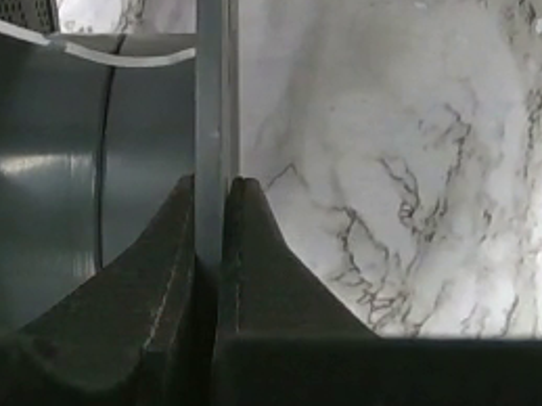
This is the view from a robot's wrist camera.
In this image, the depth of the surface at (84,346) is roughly 8 centimetres.
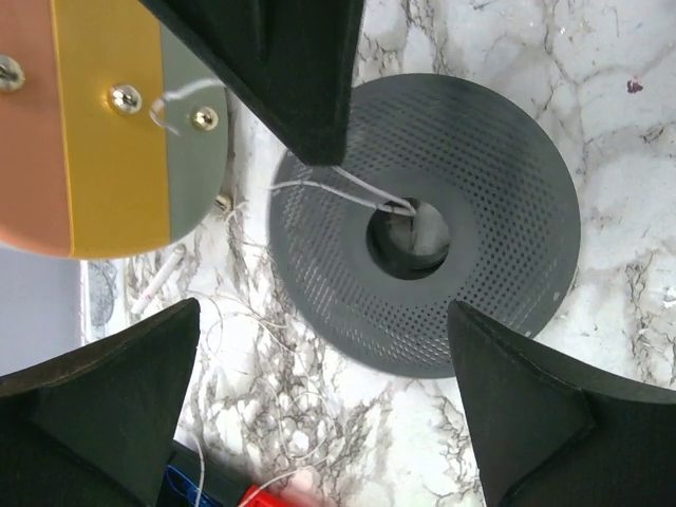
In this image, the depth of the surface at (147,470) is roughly 11 centimetres.
